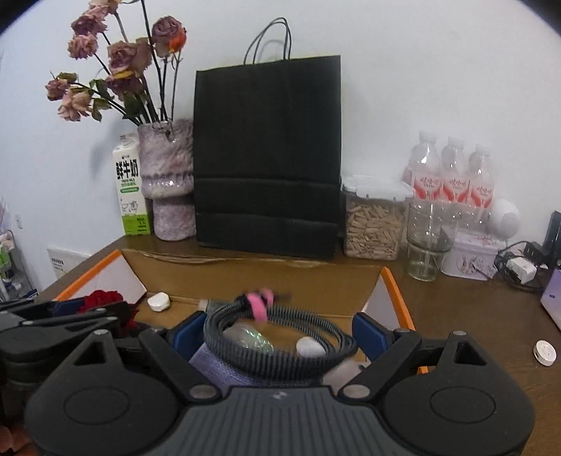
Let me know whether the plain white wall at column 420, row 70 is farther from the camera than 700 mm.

no

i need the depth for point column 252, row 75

345 mm

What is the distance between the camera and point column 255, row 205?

430 mm

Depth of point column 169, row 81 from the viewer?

413 mm

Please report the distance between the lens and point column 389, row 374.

63 mm

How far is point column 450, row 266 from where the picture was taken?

368 mm

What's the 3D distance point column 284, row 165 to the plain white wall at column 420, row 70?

333 mm

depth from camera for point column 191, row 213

502 mm

